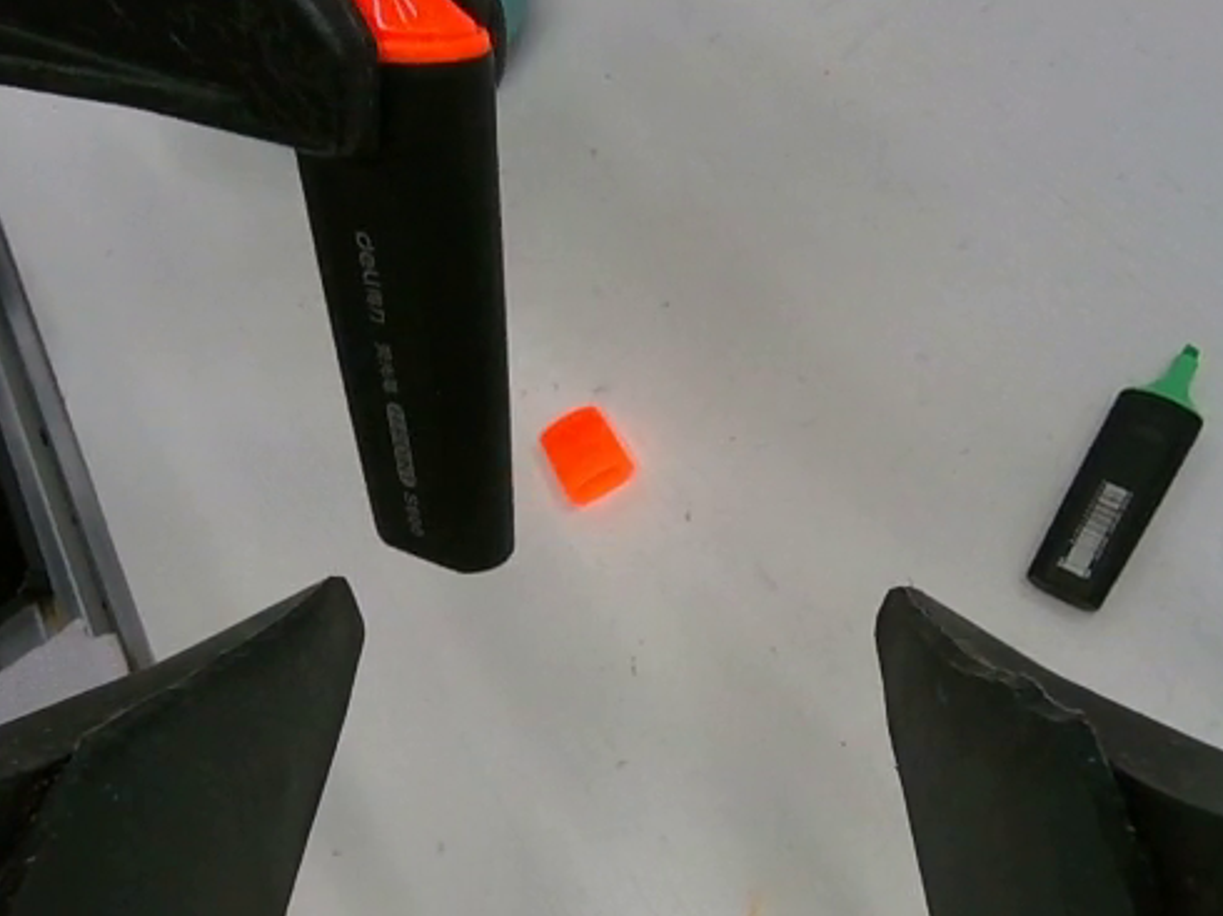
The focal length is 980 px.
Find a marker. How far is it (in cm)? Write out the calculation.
Pixel: (1141, 448)
Endpoints: (1089, 452), (1163, 493)
Span in pixels = √((1163 − 1089)² + (493 − 452)²) = 85 px
Real span ≈ 2.5 cm
Distance from the camera = focal length × real span ÷ span in pixels = 980 × 2.5 ÷ 85 = 28.8 cm
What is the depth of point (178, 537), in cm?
40.2
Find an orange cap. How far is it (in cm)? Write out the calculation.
Pixel: (587, 455)
Endpoints: (567, 414), (606, 492)
Span in pixels = √((606 − 567)² + (492 − 414)²) = 87 px
Real span ≈ 3.4 cm
Distance from the camera = focal length × real span ÷ span in pixels = 980 × 3.4 ÷ 87 = 38.3 cm
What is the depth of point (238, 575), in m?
0.39
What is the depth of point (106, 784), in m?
0.08
